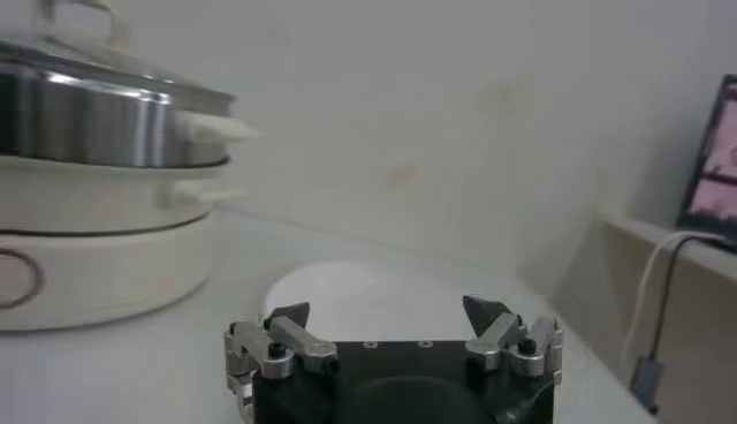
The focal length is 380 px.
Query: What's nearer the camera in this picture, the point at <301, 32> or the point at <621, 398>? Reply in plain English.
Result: The point at <621, 398> sits closer.
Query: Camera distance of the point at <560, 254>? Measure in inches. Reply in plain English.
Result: About 29.5 inches.
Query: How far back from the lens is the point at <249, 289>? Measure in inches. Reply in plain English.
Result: Looks like 18.4 inches.
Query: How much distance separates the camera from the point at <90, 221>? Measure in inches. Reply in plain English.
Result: 12.1 inches.
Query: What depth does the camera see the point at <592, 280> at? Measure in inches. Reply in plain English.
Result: 29.9 inches, roughly.
